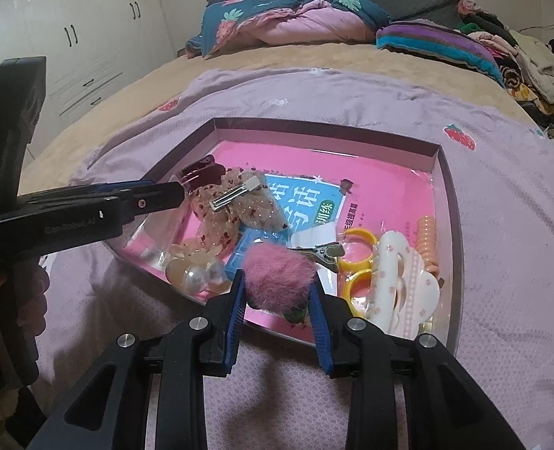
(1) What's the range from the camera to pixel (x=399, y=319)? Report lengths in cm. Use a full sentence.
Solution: The camera is separated from pixel (x=399, y=319) by 11.7 cm.
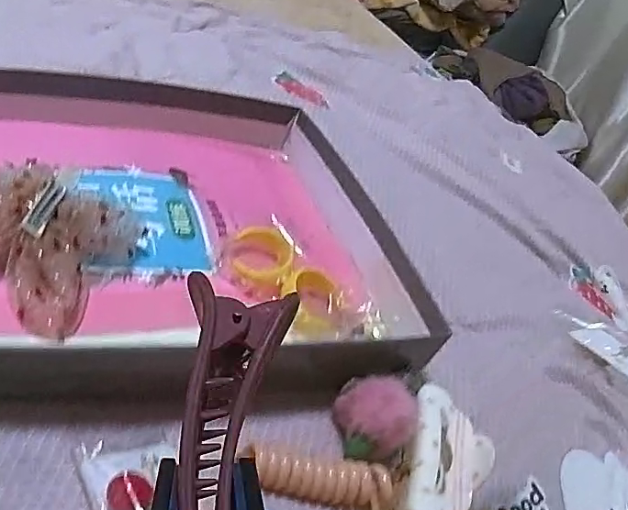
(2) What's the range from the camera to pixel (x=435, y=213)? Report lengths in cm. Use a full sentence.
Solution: The camera is separated from pixel (x=435, y=213) by 46.2 cm.
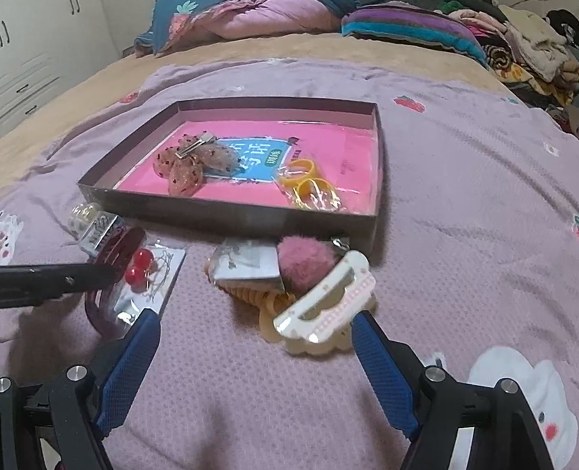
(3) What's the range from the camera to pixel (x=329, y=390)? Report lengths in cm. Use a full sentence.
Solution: The camera is separated from pixel (x=329, y=390) by 15.1 cm.
